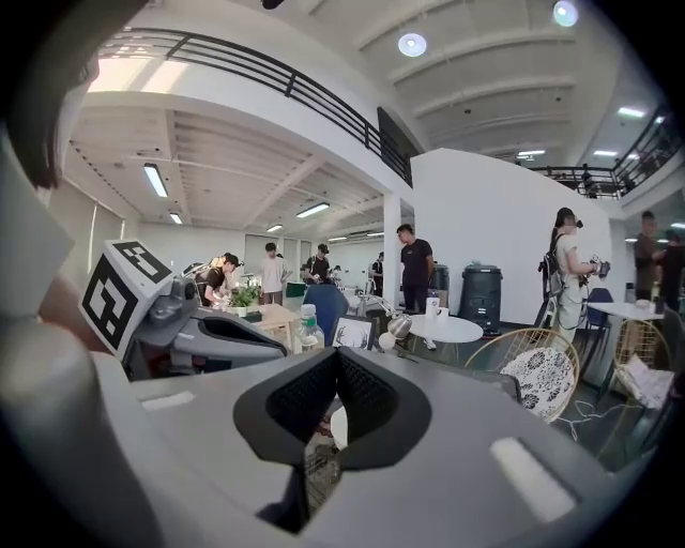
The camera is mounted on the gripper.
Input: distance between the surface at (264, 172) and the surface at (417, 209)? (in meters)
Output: 2.99 m
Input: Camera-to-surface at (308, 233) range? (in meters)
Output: 5.69 m
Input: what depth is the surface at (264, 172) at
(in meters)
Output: 2.41 m
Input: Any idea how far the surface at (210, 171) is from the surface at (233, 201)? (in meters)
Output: 1.28 m
